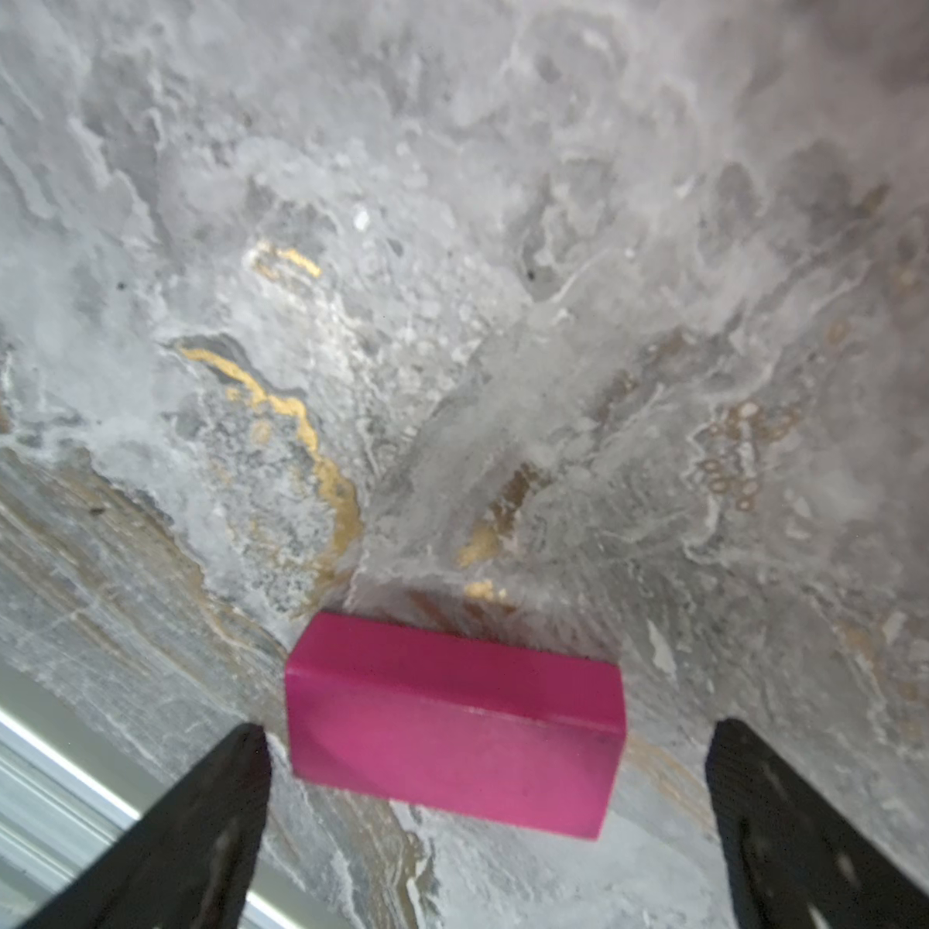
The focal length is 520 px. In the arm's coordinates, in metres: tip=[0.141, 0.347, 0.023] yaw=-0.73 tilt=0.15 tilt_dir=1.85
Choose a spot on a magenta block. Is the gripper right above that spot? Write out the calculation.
Magenta block: at (453, 724)
Going straight down, the gripper lands at: (496, 755)
Error right in the image ≈ -0.007 m
Error up in the image ≈ 0.010 m
Image right, in the arm's axes = (cos(yaw), sin(yaw)) = (cos(-0.73), sin(-0.73)) = (0.745, -0.667)
Image up, in the arm's axes = (-sin(yaw), cos(yaw)) = (0.667, 0.745)
Move = error right × image right + error up × image up = -0.007 × (0.745, -0.667) + 0.010 × (0.667, 0.745) = (0.001, 0.012) m
Target = tip + move = (0.141, 0.347) + (0.001, 0.012) = (0.142, 0.359) m
Distance to move = √(0.001² + 0.012²) = 0.012 m
Lined up (within 0.02 m)? 0.012 < 0.02, so yes
